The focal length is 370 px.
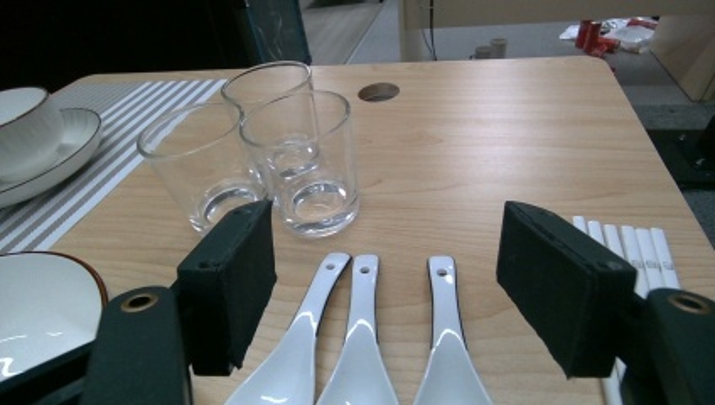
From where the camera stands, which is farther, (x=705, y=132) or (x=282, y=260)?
(x=705, y=132)

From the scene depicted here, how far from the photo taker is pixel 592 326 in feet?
0.23

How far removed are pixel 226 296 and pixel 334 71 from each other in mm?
470

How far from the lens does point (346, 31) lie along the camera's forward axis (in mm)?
2669

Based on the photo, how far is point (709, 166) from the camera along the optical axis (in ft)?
3.71

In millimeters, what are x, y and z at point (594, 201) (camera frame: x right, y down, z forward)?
(171, -1, 260)

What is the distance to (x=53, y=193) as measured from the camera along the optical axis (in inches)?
14.56

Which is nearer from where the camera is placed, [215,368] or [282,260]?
[215,368]

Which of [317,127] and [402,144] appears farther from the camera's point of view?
[402,144]

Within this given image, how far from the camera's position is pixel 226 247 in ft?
0.25

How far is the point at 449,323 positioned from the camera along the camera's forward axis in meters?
0.20

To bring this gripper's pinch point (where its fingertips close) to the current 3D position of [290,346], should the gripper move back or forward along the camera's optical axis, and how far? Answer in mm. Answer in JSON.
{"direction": "forward", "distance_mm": 86}

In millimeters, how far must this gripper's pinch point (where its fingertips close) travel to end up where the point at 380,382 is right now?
104

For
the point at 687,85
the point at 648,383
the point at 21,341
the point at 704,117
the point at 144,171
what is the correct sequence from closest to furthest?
the point at 648,383 → the point at 21,341 → the point at 144,171 → the point at 704,117 → the point at 687,85

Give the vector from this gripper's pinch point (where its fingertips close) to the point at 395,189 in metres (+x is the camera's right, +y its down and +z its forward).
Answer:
(0.024, -0.019, 0.187)

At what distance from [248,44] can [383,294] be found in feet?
5.05

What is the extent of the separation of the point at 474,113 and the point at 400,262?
200 mm

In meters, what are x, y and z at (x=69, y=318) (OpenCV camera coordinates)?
(-0.130, 0.052, 0.165)

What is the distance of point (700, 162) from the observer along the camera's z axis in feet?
3.75

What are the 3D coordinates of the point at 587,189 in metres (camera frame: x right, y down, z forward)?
(0.172, -0.010, 0.269)

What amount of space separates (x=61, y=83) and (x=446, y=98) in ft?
4.48

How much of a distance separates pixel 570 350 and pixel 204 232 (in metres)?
0.26

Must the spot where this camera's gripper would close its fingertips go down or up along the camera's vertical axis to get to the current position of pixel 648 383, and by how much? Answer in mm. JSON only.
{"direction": "down", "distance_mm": 22}

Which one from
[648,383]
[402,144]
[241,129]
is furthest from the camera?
[402,144]

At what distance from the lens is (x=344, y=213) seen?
0.27 meters

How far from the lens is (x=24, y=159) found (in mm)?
355

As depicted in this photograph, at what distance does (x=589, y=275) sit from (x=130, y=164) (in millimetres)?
434
